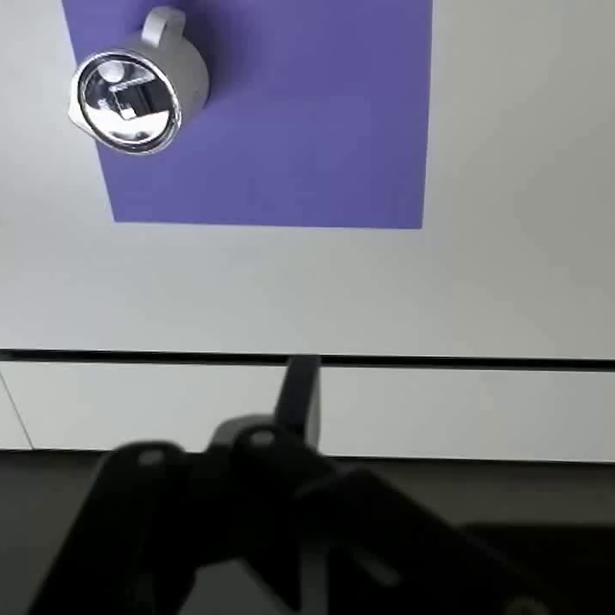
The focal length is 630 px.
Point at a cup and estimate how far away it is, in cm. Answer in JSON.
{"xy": [190, 78], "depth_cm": 53.1}
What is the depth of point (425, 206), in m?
0.65
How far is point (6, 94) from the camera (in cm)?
60.0
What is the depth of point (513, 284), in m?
0.70
